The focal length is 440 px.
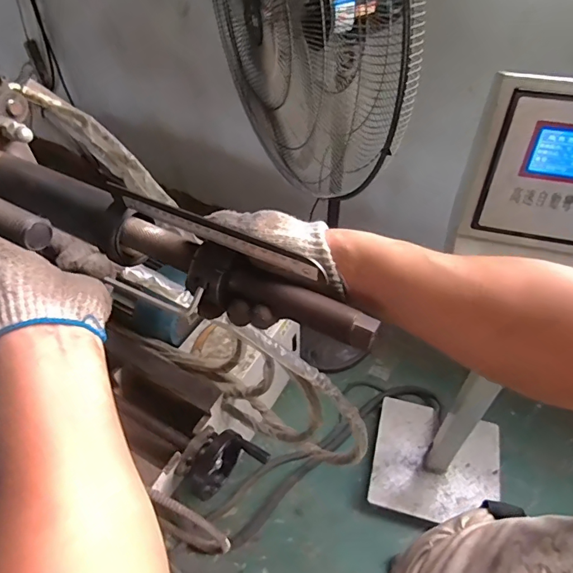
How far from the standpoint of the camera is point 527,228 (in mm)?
727

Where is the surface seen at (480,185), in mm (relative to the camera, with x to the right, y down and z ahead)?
(323, -168, 728)

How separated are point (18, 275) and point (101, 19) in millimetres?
1932

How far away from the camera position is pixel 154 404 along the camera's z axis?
1106 millimetres

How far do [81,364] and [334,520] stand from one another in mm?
1305

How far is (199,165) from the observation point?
2.145 m

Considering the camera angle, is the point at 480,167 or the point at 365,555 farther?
the point at 365,555

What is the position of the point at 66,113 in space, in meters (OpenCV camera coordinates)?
(-0.400, -0.315, 0.793)

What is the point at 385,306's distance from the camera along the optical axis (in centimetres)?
37.8

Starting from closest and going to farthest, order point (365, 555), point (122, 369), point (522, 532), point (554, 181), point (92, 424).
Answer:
point (92, 424) < point (522, 532) < point (554, 181) < point (122, 369) < point (365, 555)

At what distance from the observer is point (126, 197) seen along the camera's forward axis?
0.422 meters

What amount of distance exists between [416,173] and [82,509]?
1324 mm

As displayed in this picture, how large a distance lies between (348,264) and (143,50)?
6.193 ft

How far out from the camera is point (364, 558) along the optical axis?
1.327m

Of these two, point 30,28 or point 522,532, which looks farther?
point 30,28

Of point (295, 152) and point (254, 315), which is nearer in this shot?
point (254, 315)

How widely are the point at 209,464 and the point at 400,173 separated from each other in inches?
40.36

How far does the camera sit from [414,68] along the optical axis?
692 millimetres

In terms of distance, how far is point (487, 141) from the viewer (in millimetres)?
706

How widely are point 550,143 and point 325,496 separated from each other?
120.3 centimetres

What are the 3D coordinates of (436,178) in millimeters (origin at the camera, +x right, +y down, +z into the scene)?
(464, -332, 1349)

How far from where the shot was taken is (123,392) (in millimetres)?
1097

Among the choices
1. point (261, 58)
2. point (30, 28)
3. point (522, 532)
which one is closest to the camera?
point (522, 532)
